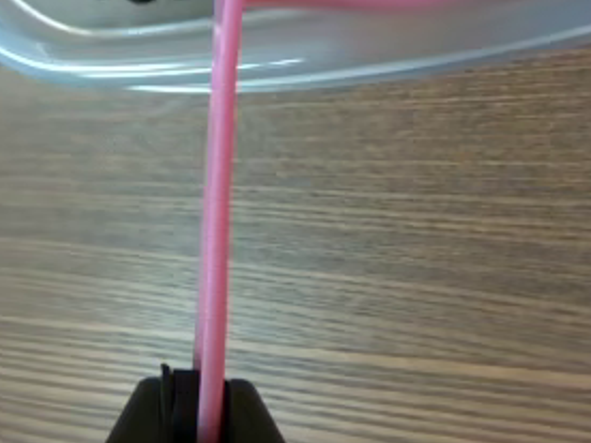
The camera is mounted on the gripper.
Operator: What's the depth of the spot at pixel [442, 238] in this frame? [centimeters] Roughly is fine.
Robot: 19 cm.
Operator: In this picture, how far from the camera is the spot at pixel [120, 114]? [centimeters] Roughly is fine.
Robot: 21 cm.
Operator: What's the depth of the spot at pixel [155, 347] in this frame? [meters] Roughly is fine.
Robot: 0.24 m.
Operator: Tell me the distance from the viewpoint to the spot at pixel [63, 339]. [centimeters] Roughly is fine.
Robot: 26 cm.
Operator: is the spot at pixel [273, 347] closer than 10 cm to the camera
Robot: No.
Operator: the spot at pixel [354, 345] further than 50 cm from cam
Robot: No.
